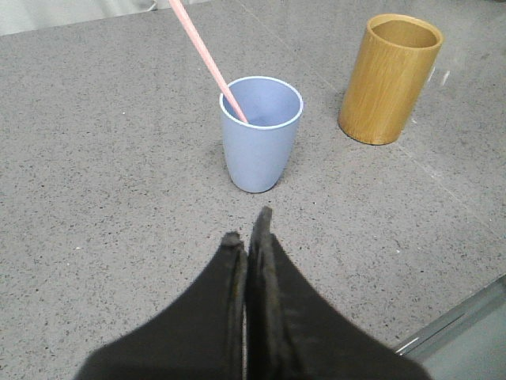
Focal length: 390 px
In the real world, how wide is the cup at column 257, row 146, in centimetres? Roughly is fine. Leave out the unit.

7

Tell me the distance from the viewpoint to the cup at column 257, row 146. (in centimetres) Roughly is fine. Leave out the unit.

35

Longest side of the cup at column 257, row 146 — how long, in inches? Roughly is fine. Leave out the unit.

5

